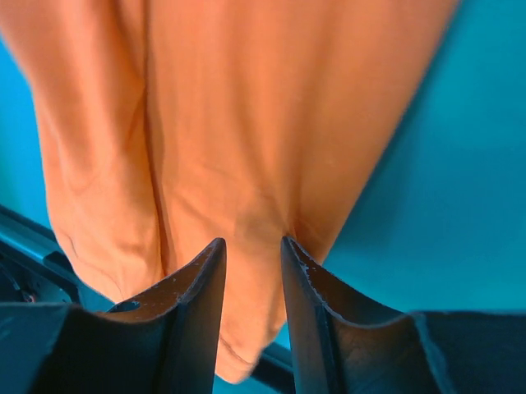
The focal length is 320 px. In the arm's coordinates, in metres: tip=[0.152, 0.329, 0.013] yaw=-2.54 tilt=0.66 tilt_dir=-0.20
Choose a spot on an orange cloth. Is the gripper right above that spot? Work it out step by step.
Orange cloth: at (223, 139)
Spot straight below the gripper: (257, 240)
Error right in the picture ≈ -0.016 m
Error up in the picture ≈ 0.045 m
Picture right, in the arm's axes = (cos(yaw), sin(yaw)) = (cos(-2.54), sin(-2.54)) = (-0.824, -0.566)
Picture up, in the arm's axes = (-sin(yaw), cos(yaw)) = (0.566, -0.824)
Move = error right × picture right + error up × picture up = -0.016 × (-0.824, -0.566) + 0.045 × (0.566, -0.824) = (0.039, -0.028) m
Goal = tip + move = (0.152, 0.329) + (0.039, -0.028) = (0.191, 0.301) m
Length of the move = √(0.039² + (-0.028)²) = 0.048 m
Lined up (within 0.02 m)? 0.048 ≥ 0.02, so no
